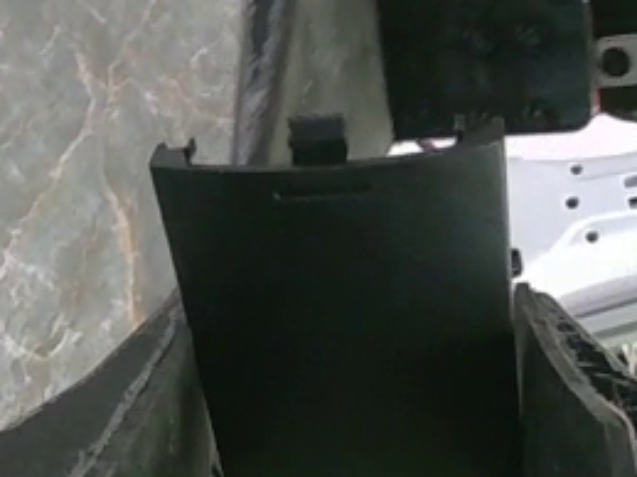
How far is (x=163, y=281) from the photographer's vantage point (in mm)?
523

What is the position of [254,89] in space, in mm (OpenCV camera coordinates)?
(-8, -20, 141)

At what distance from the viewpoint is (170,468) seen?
111 mm

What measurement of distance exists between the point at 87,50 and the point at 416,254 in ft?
1.443

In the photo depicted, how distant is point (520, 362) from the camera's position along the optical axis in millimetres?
133

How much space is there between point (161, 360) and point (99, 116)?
417 millimetres

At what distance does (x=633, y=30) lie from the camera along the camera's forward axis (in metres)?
0.194

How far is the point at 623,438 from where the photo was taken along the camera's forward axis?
91 millimetres

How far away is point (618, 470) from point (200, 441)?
58 mm

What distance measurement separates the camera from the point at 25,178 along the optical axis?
0.457 metres

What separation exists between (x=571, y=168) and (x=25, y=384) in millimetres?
258

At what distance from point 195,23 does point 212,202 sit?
53.1 cm

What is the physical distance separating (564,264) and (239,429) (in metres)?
0.381

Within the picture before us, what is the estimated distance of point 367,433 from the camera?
124mm

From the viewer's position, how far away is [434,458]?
12.7cm

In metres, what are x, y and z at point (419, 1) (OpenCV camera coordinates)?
(0.019, -0.044, 0.194)

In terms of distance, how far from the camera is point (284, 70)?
0.142m

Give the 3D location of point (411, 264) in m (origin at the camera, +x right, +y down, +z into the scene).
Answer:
(0.010, 0.003, 0.114)
